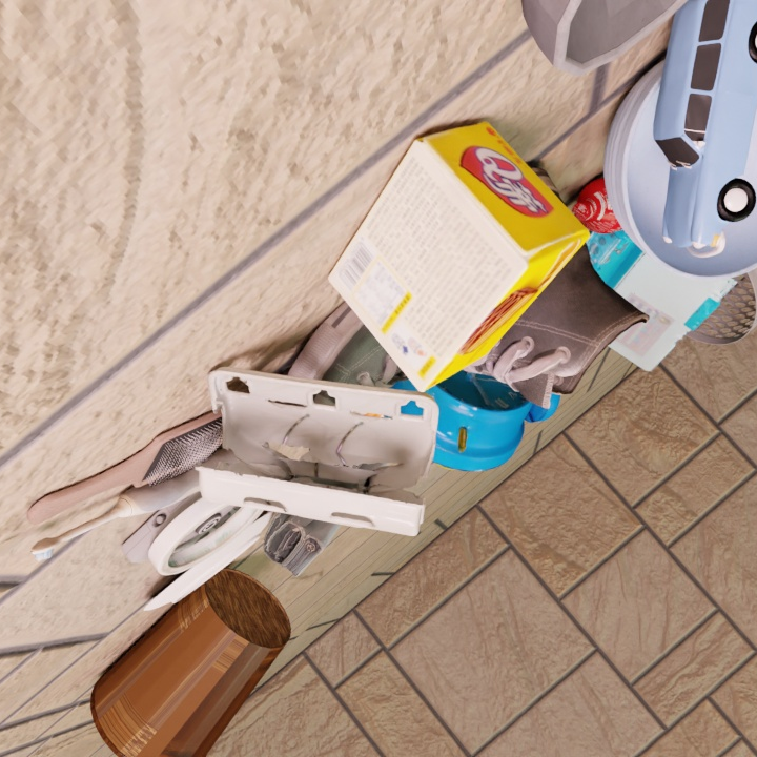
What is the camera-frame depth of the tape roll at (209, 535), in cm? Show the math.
Edge pixels: (161, 574), (259, 509)
Real size across the view ≈ 8.1 cm
Size in the image = √((259 - 161)² + (574 - 509)²) = 118 px
Focal length ≈ 960 px
Distance = focal length × real size / size in the image = 960 × 8.1 / 118 = 65.9 cm
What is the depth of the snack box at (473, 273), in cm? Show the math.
Edge pixels: (368, 329), (535, 171)
Real size across the view ≈ 11.6 cm
Size in the image = √((535 - 368)² + (329 - 171)²) = 230 px
Distance = focal length × real size / size in the image = 960 × 11.6 / 230 = 48.4 cm
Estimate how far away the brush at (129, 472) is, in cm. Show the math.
Edge pixels: (29, 522), (221, 424)
Real size across the view ≈ 12.0 cm
Size in the image = √((221 - 29)² + (522 - 424)²) = 216 px
Distance = focal length × real size / size in the image = 960 × 12.0 / 216 = 53.3 cm
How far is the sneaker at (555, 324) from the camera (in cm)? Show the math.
Edge pixels: (285, 373), (620, 296)
Real size across the view ≈ 21.2 cm
Size in the image = √((620 - 285)² + (373 - 296)²) = 344 px
Distance = focal length × real size / size in the image = 960 × 21.2 / 344 = 59.2 cm
